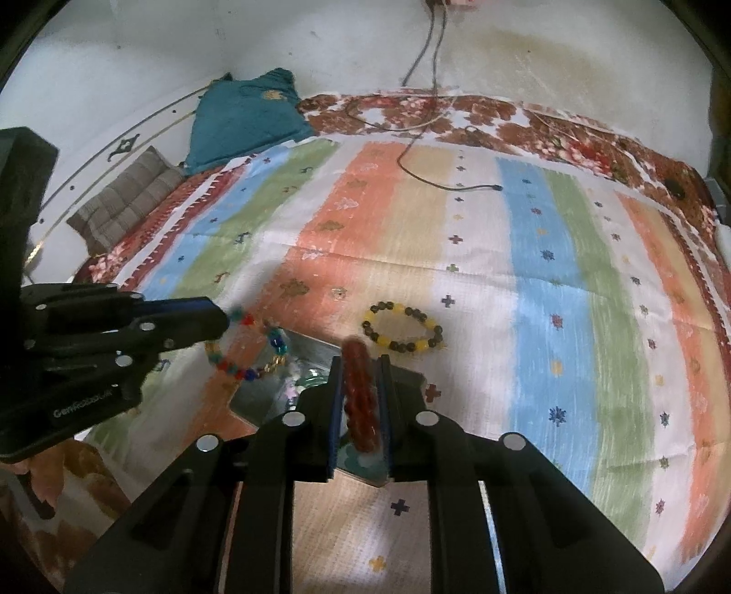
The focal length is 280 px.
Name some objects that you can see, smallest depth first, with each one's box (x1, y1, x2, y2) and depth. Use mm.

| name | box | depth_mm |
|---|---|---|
| metal tray | [230, 330, 426, 486] | 227 |
| yellow and black bracelet | [361, 301, 443, 353] | 293 |
| teal pillow | [185, 68, 314, 175] | 689 |

